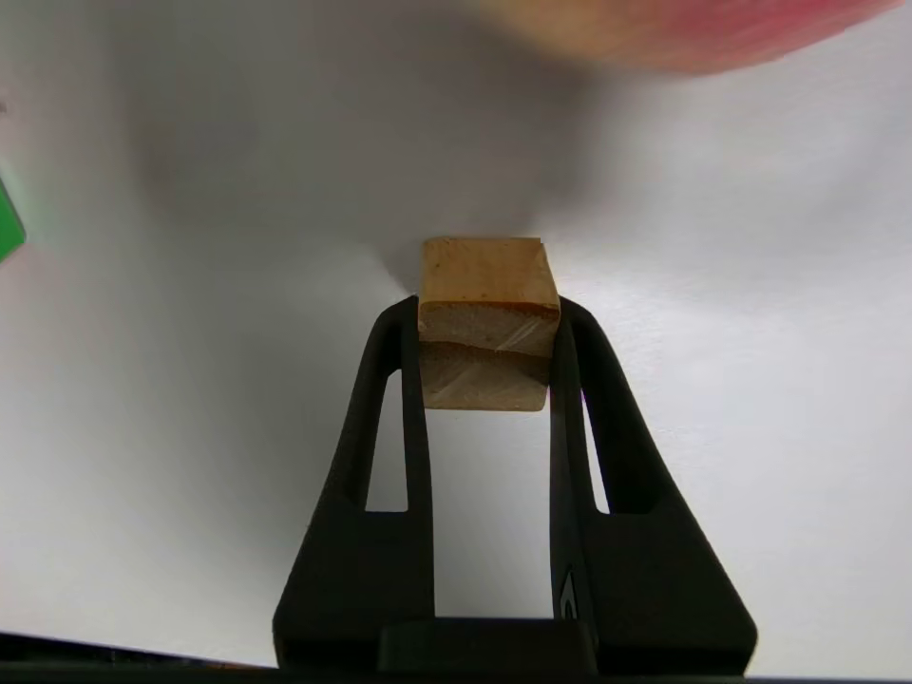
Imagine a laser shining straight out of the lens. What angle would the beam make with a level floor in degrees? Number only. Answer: 59
